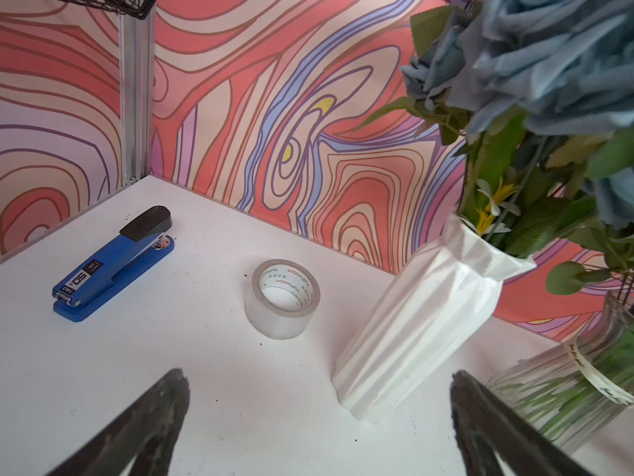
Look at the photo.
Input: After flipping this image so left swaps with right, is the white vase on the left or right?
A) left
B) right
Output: A)
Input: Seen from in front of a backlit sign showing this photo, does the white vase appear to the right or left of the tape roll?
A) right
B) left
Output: A)
